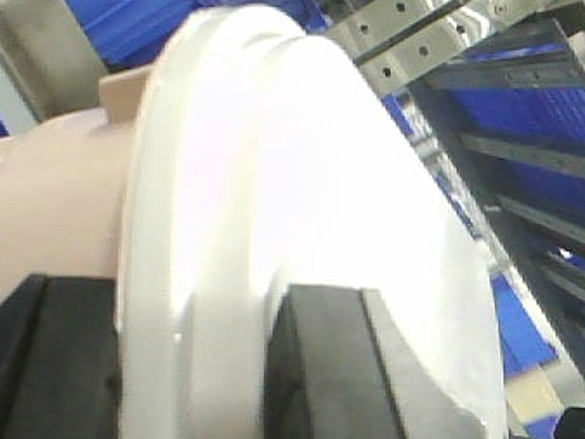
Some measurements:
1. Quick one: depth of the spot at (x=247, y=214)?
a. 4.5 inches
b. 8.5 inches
a.
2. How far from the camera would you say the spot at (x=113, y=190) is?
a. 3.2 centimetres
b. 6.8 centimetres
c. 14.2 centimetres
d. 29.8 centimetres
c.
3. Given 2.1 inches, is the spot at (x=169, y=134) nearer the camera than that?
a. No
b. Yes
a.
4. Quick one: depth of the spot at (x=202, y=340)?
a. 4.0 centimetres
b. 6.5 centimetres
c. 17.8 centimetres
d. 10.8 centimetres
d.
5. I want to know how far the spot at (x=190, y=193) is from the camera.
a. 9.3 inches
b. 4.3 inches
b.
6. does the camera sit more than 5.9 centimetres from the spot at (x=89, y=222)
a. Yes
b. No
a.
